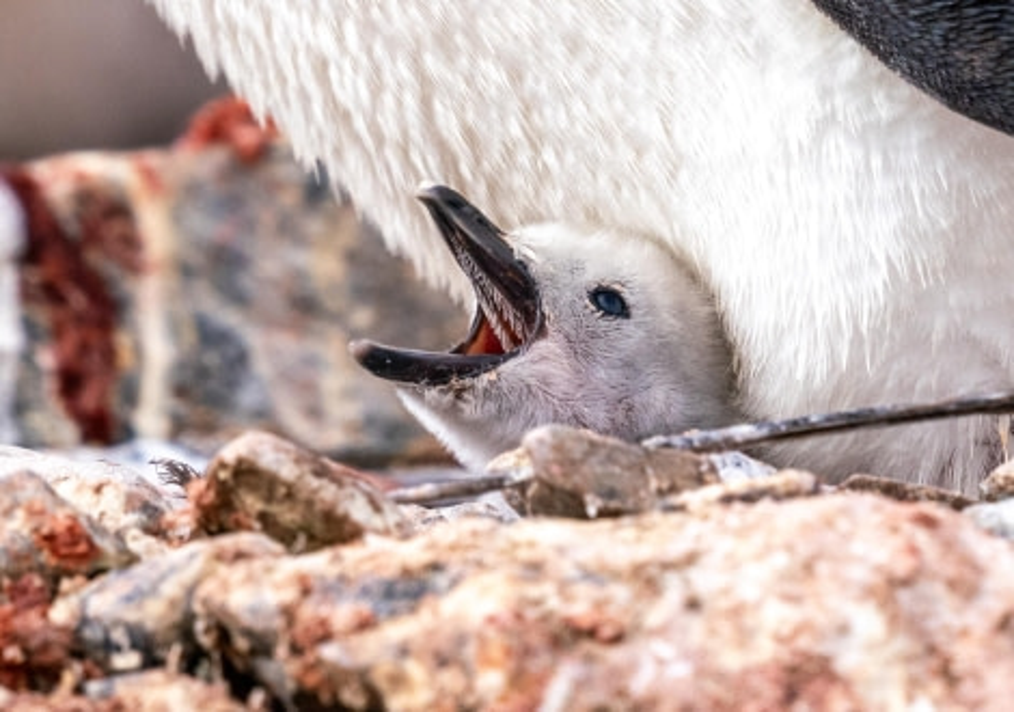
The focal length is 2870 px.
The real-world length of the rock at pixel (x=596, y=473) comes to approximately 40 mm.
As for the penguin chick and the rock at pixel (x=596, y=473), the farther away is the penguin chick.
